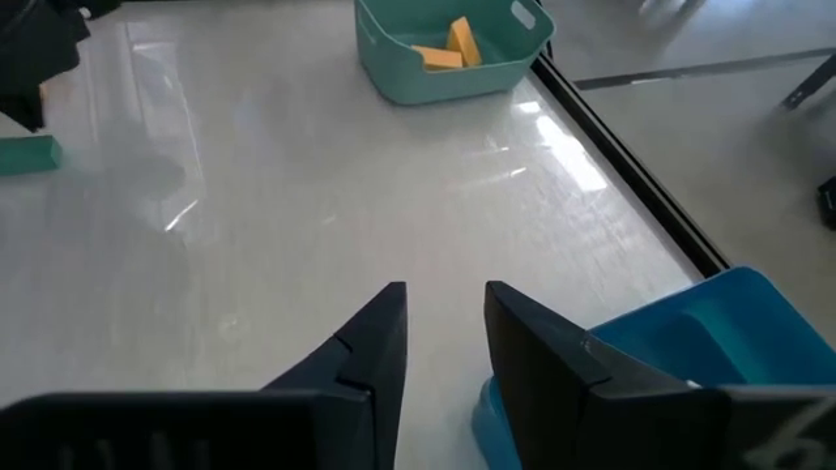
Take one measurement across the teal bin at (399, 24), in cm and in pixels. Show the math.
Real size ~ 19.9 cm
Opposite edges: (359, 52), (537, 52)
Size in pixels = 537 - 359 = 178 px
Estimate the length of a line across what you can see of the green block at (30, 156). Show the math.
Real size ~ 2.8 cm
Opposite edges: (29, 138), (31, 173)
Size in pixels = sqrt((31 - 29)**2 + (173 - 138)**2) = 35 px
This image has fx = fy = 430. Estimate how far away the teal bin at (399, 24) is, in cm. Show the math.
Distance = focal length * real size / size in pixels = 430 * 19.9 / 178 = 48.1 cm
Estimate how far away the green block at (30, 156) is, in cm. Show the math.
Distance = focal length * real size / size in pixels = 430 * 2.8 / 35 = 34.4 cm
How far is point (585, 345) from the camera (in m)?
0.072
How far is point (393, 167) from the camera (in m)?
0.401
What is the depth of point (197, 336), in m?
0.283
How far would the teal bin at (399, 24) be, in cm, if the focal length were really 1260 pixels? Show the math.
Distance = focal length * real size / size in pixels = 1260 * 19.9 / 178 = 140.9 cm
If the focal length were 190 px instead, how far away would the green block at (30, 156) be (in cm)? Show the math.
Distance = focal length * real size / size in pixels = 190 * 2.8 / 35 = 15.2 cm
